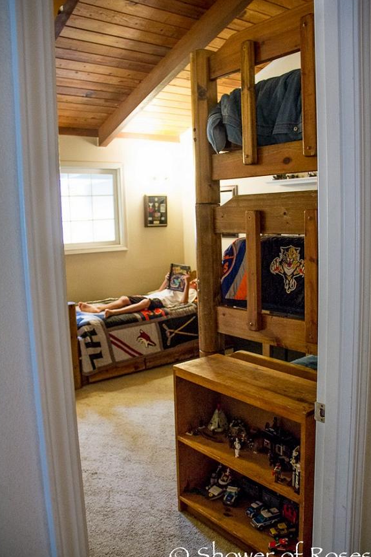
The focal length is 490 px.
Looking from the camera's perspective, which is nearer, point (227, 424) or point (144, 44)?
point (227, 424)

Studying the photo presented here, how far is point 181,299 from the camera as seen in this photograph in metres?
5.32

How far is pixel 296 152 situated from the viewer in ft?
6.08

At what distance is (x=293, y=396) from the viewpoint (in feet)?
6.16

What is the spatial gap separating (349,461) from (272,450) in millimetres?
654

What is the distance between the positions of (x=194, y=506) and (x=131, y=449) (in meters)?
0.88

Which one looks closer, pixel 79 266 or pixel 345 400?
pixel 345 400

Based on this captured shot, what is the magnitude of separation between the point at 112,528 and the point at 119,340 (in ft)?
7.30

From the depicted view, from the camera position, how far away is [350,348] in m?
1.41

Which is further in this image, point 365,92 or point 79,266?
point 79,266

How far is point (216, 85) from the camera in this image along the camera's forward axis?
7.33 feet

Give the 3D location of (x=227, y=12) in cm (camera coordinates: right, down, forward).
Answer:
(32, -198, 367)

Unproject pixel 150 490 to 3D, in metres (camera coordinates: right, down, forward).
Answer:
(-0.19, 1.14, 2.65)

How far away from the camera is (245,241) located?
2.19 m

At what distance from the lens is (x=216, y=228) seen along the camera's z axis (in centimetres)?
231

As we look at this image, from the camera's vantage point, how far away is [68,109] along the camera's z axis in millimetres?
5026

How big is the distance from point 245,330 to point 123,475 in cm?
124

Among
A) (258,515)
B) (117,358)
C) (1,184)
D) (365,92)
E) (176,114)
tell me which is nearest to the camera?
(1,184)

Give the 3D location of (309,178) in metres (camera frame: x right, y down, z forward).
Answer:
(1.07, -0.87, 4.26)

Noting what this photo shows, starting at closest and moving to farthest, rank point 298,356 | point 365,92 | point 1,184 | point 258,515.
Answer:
1. point 1,184
2. point 365,92
3. point 258,515
4. point 298,356

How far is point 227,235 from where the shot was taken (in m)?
5.58

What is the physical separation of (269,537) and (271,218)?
1.32 meters

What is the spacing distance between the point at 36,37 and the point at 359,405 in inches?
48.7
